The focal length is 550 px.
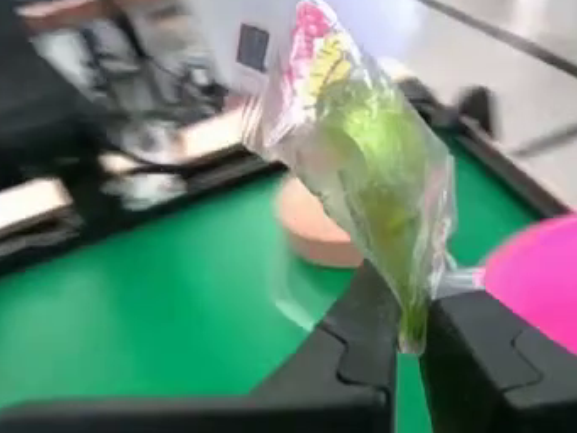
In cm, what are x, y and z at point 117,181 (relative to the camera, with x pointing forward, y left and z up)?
(57.6, 17.1, 3.6)

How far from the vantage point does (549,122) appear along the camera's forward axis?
1.959 m

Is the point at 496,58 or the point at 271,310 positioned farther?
the point at 496,58

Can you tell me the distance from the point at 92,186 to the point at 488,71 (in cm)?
224.1

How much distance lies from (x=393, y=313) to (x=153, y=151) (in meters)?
0.621

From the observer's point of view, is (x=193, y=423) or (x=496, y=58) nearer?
(x=193, y=423)

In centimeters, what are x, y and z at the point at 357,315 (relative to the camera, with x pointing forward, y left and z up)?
(7.9, -1.0, -1.4)

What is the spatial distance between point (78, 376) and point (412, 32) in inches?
13.96

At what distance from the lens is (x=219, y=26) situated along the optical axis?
0.345 meters

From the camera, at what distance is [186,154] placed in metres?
0.674

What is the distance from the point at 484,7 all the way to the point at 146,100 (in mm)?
1949

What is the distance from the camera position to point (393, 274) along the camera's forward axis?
9.0 cm

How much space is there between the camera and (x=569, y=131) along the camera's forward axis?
1881 millimetres

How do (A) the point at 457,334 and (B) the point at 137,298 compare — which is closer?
(A) the point at 457,334

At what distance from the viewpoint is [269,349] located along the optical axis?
0.408 meters

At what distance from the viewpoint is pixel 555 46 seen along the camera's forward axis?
2.429 m

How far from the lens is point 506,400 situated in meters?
0.059
